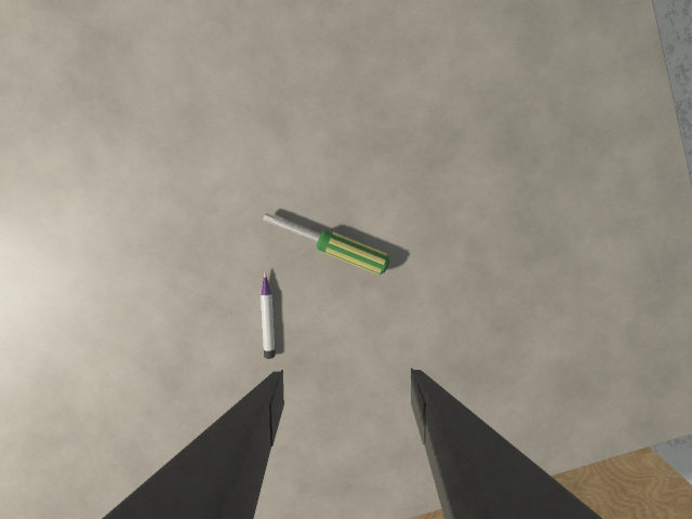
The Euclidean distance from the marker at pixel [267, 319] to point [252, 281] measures 4.0cm.
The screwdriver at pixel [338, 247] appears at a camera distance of 43.6cm.
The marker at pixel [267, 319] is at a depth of 45.8cm.
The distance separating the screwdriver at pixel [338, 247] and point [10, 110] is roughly 33.1cm.
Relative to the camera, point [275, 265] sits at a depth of 46.0cm.
